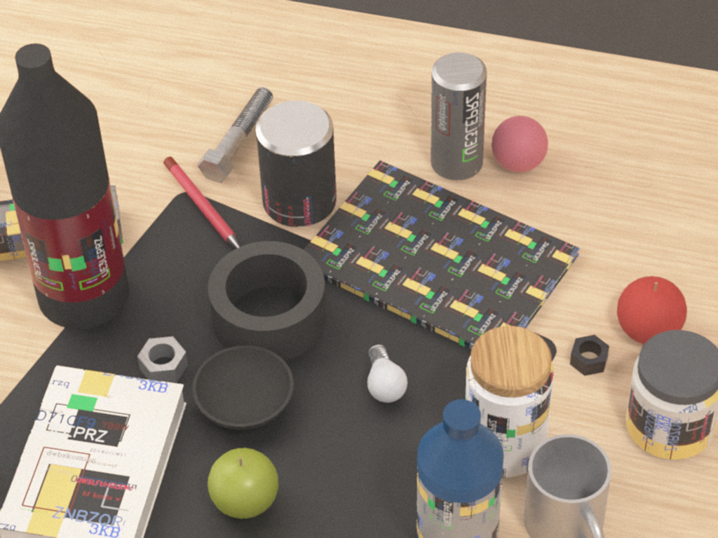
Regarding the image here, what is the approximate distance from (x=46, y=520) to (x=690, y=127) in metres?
0.778

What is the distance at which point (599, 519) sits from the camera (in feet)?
5.097

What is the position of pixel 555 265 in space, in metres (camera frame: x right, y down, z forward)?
(0.189, -0.003, 1.768)

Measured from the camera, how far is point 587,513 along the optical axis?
1.516 m

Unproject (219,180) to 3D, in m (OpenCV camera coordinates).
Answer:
(-0.140, -0.089, 1.856)

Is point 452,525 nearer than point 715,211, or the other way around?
point 452,525

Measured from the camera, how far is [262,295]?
1765 millimetres

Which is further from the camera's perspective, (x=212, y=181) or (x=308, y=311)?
(x=212, y=181)

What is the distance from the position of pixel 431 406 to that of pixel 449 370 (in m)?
0.044

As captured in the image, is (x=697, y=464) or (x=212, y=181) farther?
(x=212, y=181)

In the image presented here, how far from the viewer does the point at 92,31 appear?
201.2cm

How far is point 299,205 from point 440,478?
41.4 centimetres

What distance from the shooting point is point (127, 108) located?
1.933 meters

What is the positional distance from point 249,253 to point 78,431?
0.239 meters

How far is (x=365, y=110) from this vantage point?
6.314ft

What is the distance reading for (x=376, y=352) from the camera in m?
1.687

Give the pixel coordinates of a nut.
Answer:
[589, 347]

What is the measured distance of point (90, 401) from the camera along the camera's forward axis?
1.652 m

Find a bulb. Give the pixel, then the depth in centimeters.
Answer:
(385,376), 165.5 centimeters
